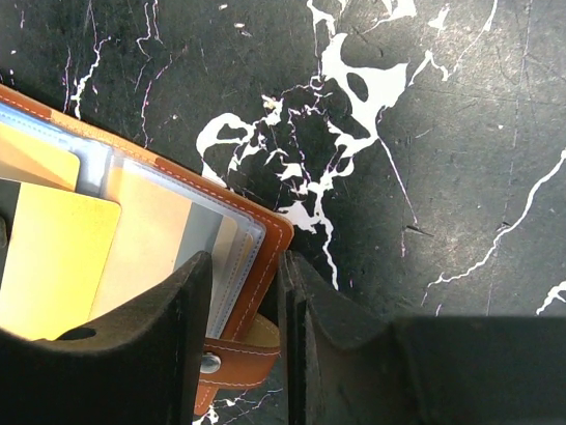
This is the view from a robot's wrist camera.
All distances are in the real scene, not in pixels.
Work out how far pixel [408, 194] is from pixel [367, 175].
Somewhere around 0.015 m.
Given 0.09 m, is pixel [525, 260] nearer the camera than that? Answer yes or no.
no
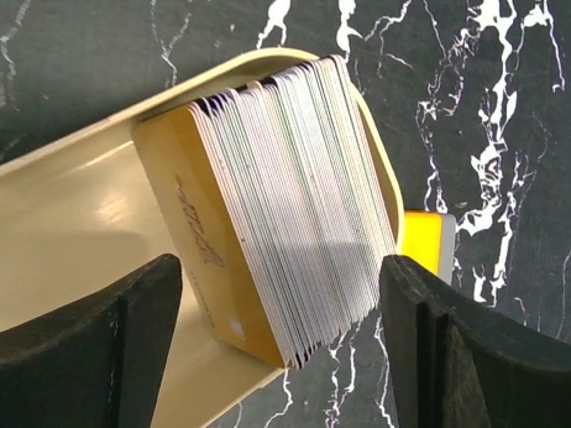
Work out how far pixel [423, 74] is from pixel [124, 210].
Somewhere around 0.157 m.
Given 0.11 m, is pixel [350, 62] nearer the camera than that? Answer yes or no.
no
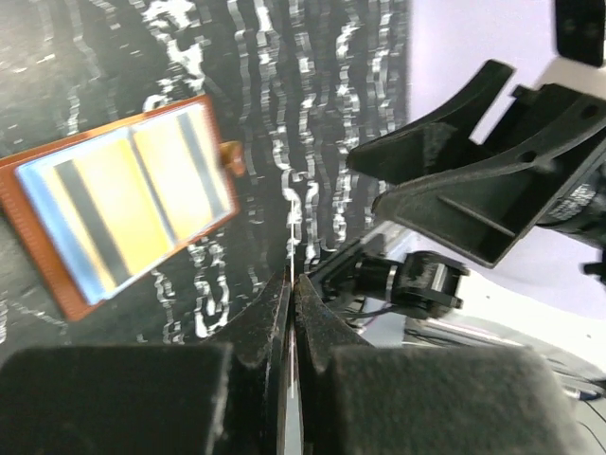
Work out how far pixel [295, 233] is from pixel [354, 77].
Somewhere around 0.233 m.
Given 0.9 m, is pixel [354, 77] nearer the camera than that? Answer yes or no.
yes
